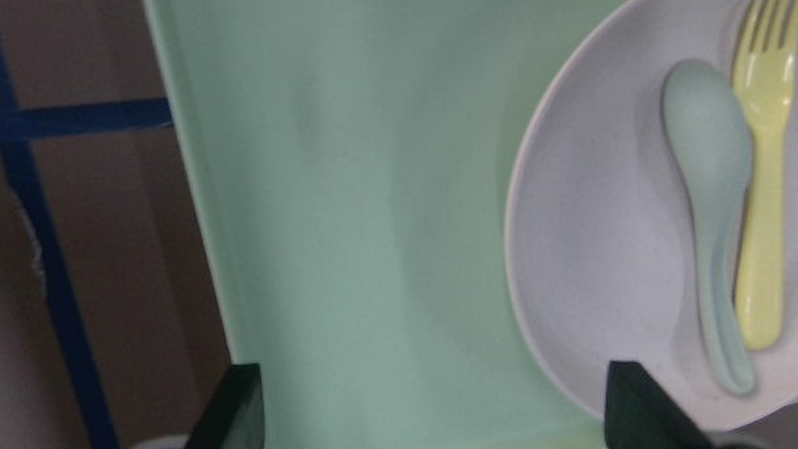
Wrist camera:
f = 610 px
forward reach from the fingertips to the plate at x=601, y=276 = 11 cm
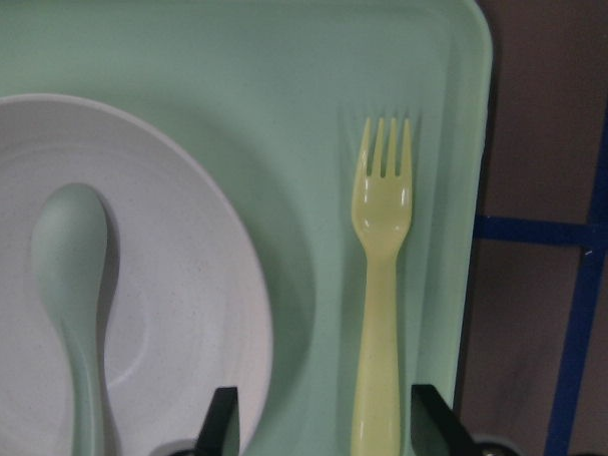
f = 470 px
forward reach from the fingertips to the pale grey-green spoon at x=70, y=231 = 5 cm
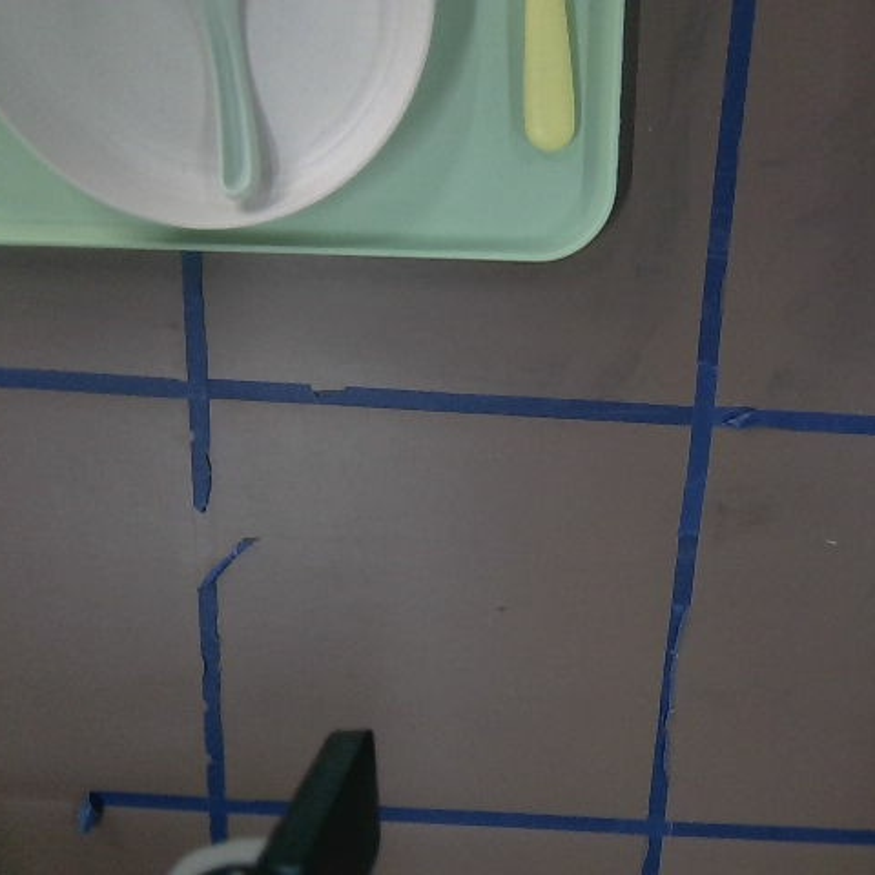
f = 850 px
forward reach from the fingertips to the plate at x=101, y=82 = 22 cm
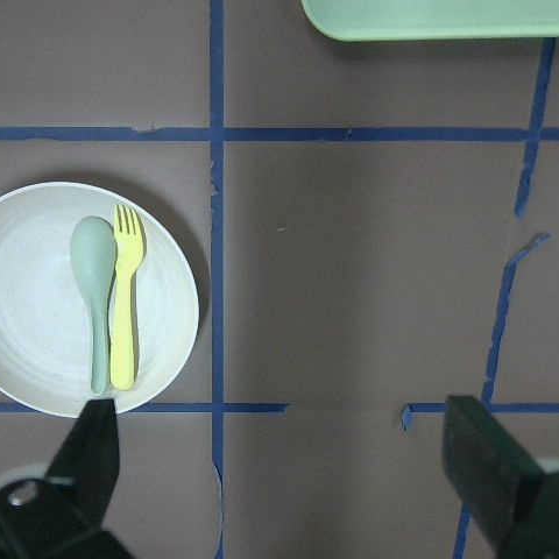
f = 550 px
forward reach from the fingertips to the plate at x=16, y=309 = 29 cm
